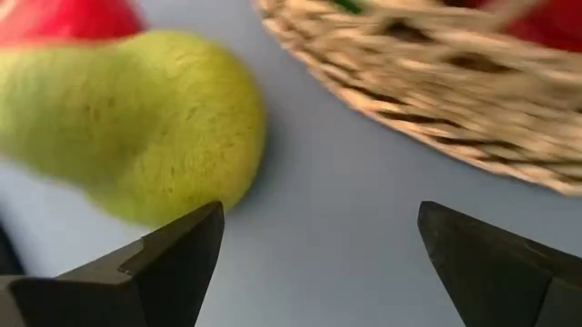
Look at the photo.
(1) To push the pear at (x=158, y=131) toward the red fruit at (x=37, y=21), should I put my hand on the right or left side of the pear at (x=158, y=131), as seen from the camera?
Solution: Right.
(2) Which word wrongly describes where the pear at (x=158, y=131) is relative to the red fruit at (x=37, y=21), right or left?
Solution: Left.
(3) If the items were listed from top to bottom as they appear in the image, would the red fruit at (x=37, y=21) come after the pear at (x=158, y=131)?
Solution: No.
